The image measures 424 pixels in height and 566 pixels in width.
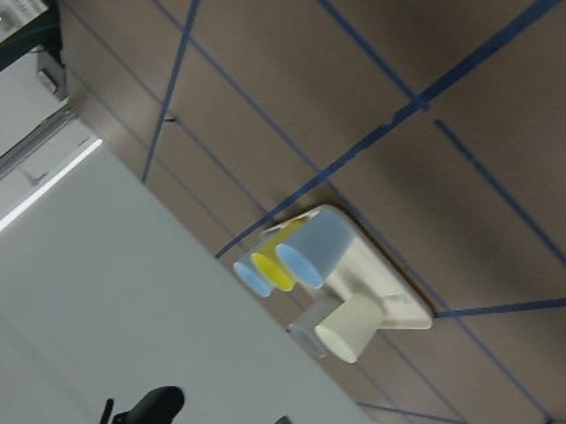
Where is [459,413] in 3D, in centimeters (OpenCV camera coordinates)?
(28.7, 32.9, 102.8)

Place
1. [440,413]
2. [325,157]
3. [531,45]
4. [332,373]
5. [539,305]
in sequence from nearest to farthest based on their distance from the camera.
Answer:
[531,45] < [539,305] < [325,157] < [440,413] < [332,373]

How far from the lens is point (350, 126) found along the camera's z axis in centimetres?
65.7

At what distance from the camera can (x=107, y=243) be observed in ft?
8.289

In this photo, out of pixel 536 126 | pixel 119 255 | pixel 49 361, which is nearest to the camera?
pixel 536 126

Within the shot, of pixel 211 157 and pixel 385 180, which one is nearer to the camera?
pixel 385 180

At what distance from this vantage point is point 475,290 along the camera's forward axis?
71.4 cm

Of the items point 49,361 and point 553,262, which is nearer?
point 553,262

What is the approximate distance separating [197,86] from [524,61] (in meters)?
0.491

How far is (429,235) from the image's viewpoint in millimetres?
699

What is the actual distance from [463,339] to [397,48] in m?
0.448

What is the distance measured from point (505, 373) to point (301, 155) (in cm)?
37.9

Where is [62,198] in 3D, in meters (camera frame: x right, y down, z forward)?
(-0.891, -0.056, 2.511)

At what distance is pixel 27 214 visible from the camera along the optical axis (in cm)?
246.0

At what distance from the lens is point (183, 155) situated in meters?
1.084

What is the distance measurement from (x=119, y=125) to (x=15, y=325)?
57.51 inches

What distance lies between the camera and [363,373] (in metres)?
1.253

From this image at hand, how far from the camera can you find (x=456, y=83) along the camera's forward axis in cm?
50.8

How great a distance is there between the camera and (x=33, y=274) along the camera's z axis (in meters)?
2.411

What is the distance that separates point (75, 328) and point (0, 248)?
425 mm

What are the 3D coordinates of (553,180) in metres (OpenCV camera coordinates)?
(0.211, -0.024, 0.509)

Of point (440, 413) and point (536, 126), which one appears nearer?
point (536, 126)

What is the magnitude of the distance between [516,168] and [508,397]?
44.8 centimetres
